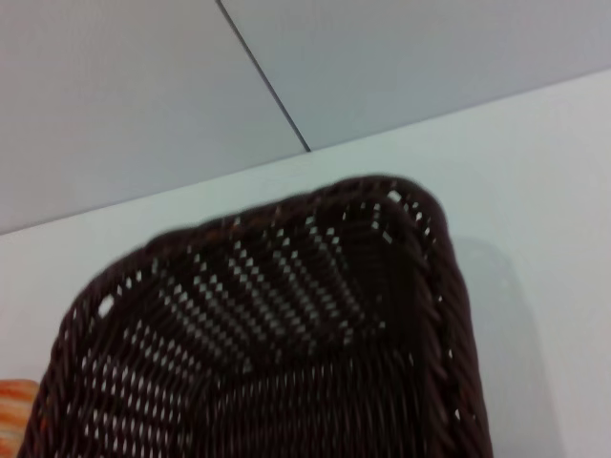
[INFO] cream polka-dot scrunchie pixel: Not visible
[INFO] pixel of the basket: (287, 325)
